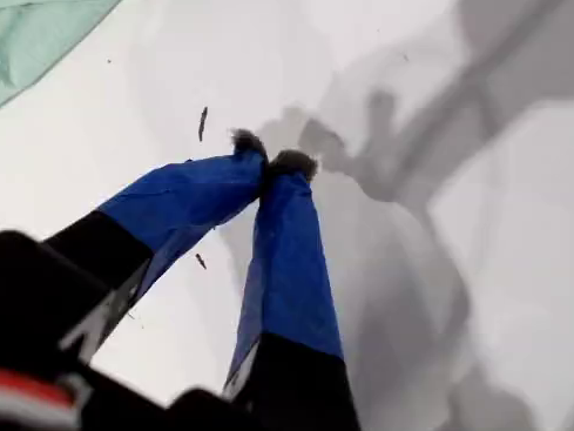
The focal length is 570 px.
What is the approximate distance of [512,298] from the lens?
0.16 m

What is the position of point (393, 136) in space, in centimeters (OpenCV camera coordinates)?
(3.1, -2.3, 17.0)

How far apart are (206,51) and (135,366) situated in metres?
0.13

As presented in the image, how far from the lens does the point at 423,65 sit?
16.3cm

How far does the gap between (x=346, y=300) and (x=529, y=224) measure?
0.196 feet

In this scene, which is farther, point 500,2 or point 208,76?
point 208,76

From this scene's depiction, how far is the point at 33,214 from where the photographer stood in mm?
256

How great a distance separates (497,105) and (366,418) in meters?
0.11

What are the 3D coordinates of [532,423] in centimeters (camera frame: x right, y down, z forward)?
(6.9, 5.8, 16.5)

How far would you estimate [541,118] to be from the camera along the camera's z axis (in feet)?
0.49

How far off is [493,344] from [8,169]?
21.4 centimetres

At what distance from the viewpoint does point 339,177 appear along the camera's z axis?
180mm

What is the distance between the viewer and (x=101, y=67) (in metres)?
0.22

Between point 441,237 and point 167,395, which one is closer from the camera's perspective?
point 441,237

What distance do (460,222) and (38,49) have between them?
0.554 feet

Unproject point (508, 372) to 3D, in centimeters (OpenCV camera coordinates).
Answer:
(6.2, 4.4, 16.6)

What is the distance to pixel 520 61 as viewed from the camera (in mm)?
151

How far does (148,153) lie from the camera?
0.710ft

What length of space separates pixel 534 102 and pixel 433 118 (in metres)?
0.03

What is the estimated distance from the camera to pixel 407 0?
16.2cm

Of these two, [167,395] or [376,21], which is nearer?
[376,21]
